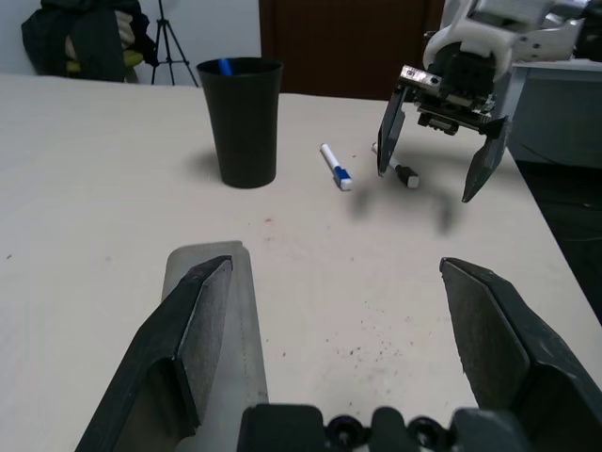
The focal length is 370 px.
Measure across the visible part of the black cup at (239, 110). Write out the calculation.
Physical span ≈ 12.9 cm
Opposite edges: (239, 58), (239, 186)
Span in the image = 186 - 58 = 128 px
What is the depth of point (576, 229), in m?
1.451
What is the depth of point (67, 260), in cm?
28.7
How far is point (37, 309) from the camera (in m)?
0.245
